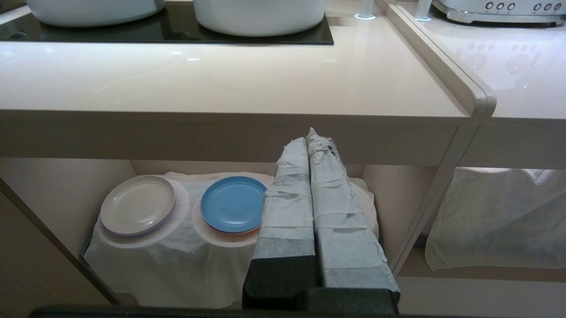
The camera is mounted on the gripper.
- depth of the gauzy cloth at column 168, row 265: 68.5 centimetres
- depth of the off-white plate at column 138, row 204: 76.1 centimetres
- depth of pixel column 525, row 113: 38.5 centimetres
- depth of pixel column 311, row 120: 38.6 centimetres
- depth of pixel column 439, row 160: 44.2 centimetres
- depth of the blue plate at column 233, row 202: 76.5 centimetres
